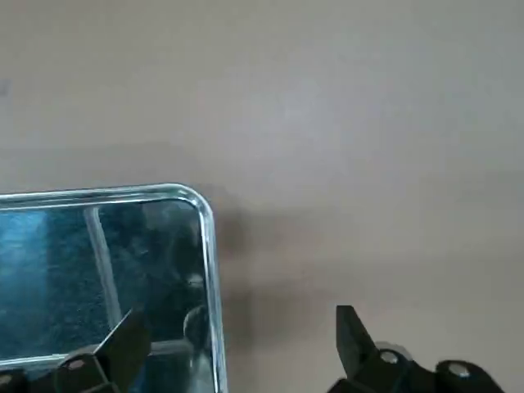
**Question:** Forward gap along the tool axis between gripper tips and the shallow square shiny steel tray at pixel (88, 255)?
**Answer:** 70 mm

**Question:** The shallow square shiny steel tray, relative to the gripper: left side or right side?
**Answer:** left

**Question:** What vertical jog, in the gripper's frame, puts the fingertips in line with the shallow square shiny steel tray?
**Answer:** up 5 mm

